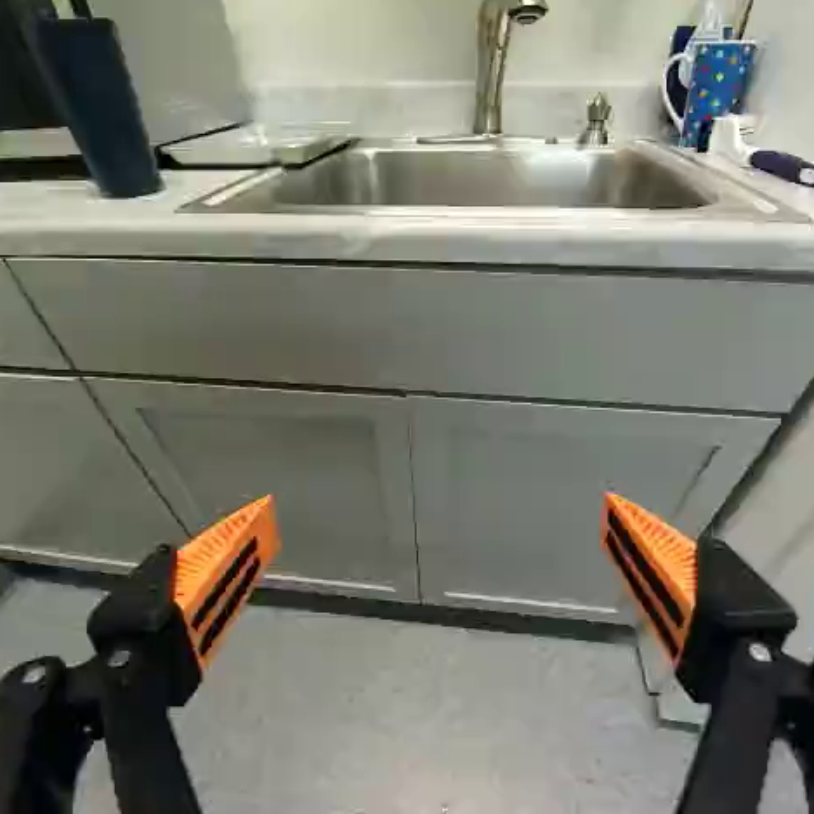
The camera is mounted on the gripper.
Wiping the photo from its left edge toward its right edge, which gets reached sooner, the blue dotted mug or the faucet?
the faucet
For the faucet and the tall dark cup to be equally far from the camera by moving only the faucet, should the faucet go away from the camera or toward the camera?
toward the camera
Which statement about distance from the camera is false: the faucet is nearer or the tall dark cup is nearer?
the faucet is nearer
If the tall dark cup should be pushed toward the faucet, do the fingers go on its left or right side in the camera image?
left
If the robot pushed the blue dotted mug sideways toward the tall dark cup, would it push to the right or left, as seen by the camera?
left
